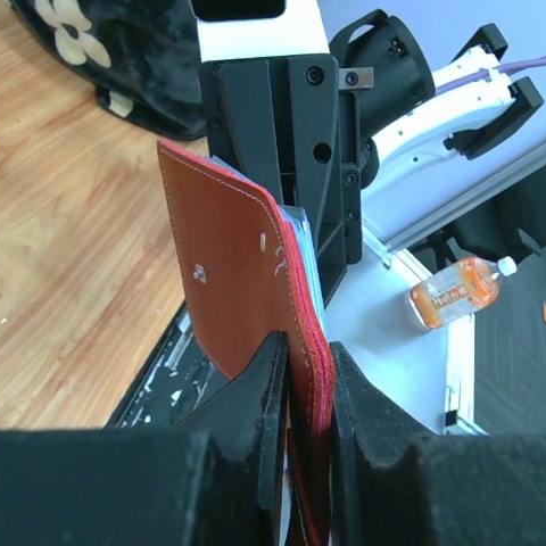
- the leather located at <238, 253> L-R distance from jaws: Left: 0.9 inches
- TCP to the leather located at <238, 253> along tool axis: 0.8 inches
